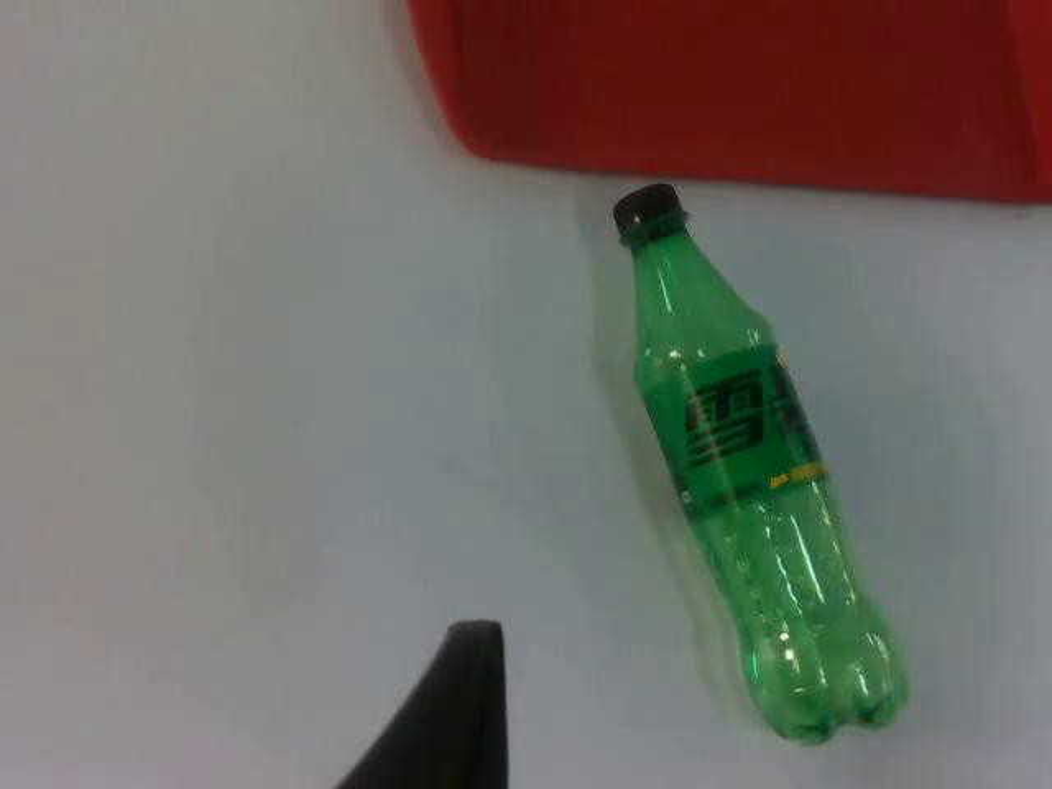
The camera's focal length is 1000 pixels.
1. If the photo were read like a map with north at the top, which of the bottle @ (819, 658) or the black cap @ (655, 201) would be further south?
the bottle
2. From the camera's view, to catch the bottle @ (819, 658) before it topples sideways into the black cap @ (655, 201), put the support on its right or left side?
left
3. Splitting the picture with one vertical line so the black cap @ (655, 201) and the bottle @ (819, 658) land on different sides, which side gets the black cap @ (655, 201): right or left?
left
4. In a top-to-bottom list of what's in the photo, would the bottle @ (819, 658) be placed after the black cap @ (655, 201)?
yes
